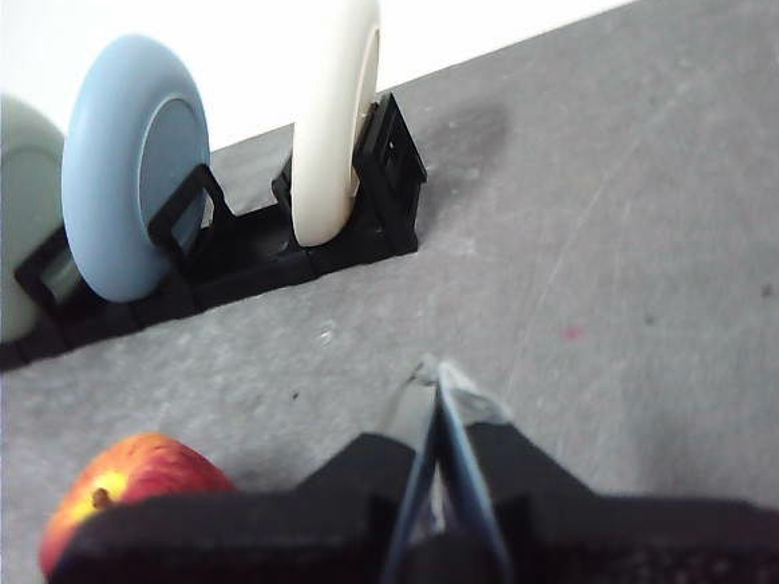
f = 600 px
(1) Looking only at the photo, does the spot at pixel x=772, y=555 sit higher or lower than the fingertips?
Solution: lower
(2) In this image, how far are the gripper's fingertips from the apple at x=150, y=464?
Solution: 162 mm
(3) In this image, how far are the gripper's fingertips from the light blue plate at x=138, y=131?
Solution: 348 mm
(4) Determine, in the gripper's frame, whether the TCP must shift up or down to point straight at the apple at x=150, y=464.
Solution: down
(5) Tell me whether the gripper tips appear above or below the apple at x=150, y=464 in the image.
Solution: above
